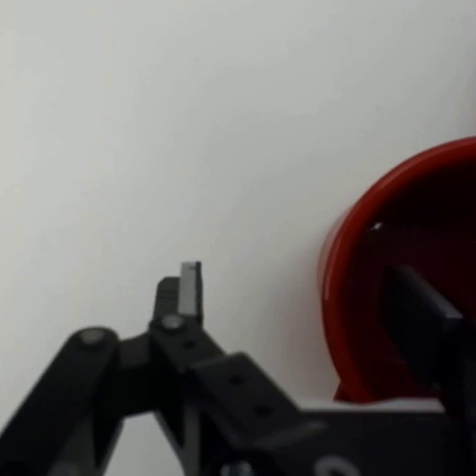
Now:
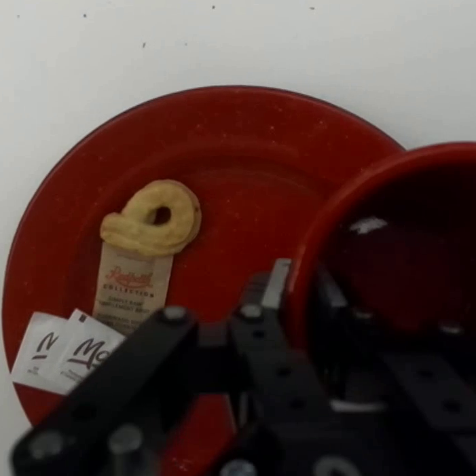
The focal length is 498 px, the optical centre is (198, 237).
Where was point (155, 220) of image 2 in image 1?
out of view
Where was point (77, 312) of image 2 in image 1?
out of view
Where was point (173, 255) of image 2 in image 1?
out of view
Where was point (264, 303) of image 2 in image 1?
on the gripper
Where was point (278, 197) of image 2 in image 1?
out of view
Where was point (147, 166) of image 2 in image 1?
out of view
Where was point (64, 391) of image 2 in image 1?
out of view
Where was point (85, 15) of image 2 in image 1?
out of view
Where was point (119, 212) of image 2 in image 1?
out of view
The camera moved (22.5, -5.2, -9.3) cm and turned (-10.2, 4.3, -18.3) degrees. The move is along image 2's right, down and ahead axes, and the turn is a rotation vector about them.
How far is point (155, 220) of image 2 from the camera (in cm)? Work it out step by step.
In image 1: out of view, so can't triangulate
Depth by eye: about 28.1 cm
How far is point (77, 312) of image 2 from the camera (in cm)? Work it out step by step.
In image 1: out of view, so can't triangulate
Depth by eye: about 28.5 cm
